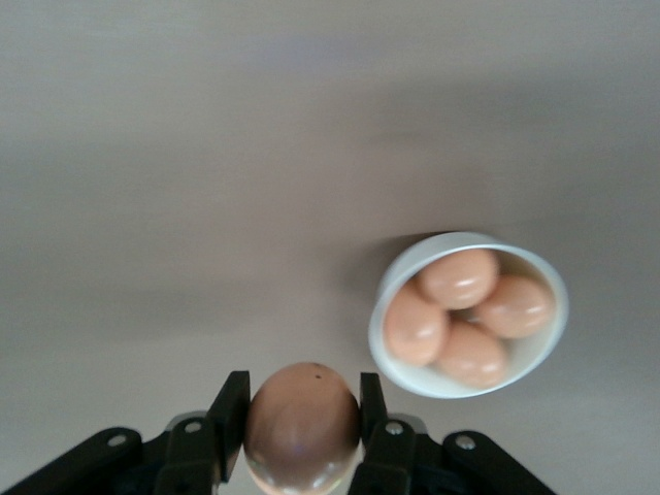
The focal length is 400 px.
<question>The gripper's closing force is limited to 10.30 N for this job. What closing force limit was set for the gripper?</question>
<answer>10.30 N</answer>
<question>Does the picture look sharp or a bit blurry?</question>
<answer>A bit blurry</answer>
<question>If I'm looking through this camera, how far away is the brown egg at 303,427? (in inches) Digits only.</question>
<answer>5.3</answer>
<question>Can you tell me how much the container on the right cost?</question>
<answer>No, the photo can't show its price</answer>
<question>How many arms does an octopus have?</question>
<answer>Eight</answer>
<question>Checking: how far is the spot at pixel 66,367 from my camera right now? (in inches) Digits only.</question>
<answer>12.4</answer>
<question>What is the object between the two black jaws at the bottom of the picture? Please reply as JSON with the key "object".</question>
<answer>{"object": "brown egg"}</answer>
